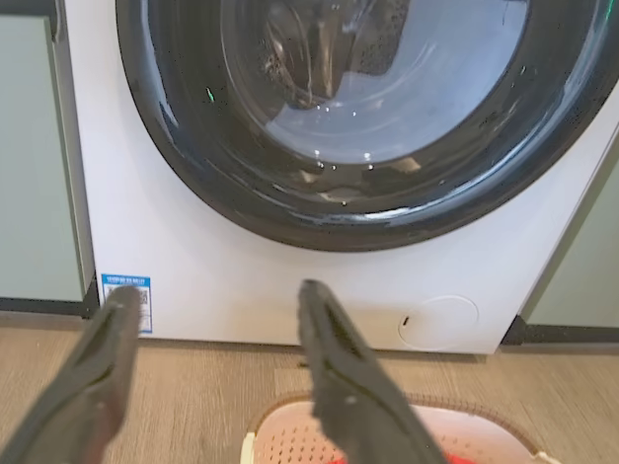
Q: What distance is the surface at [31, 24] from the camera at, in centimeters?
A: 44.0
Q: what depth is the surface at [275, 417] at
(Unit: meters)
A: 0.498
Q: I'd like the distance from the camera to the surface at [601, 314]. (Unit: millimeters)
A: 798
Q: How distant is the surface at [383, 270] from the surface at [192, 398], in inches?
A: 12.4
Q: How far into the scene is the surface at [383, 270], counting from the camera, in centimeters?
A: 66.5
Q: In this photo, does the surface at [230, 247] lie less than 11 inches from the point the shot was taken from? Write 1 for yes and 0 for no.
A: 0
